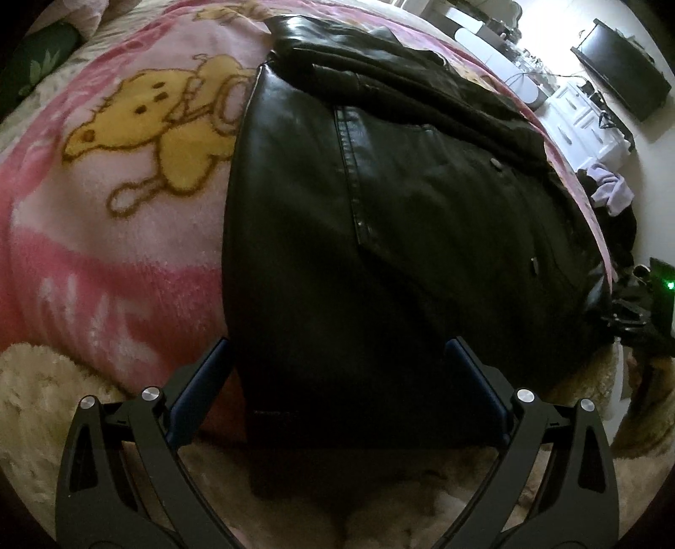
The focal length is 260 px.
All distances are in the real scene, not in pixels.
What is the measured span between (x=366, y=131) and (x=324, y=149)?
0.04 meters

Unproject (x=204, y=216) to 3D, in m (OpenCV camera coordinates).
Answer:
(-0.065, -0.026, 0.115)

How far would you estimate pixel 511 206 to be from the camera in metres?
0.19

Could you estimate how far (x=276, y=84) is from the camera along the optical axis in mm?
148

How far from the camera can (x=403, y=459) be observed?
0.10 metres

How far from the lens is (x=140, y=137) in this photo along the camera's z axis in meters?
0.11

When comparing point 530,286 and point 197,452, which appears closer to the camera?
point 197,452

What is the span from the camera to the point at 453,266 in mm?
141

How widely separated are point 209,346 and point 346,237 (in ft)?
0.25

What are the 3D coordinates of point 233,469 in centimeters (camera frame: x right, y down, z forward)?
(-4.4, 8.5, 8.0)

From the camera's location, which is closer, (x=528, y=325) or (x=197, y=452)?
(x=197, y=452)

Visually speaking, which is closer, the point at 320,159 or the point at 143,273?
the point at 143,273

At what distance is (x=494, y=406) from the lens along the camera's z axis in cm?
6.4

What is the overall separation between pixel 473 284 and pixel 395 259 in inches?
2.31

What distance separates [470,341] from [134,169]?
0.707 feet

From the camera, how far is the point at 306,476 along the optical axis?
8.8cm

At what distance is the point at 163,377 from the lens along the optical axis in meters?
0.08

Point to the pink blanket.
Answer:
(105, 237)
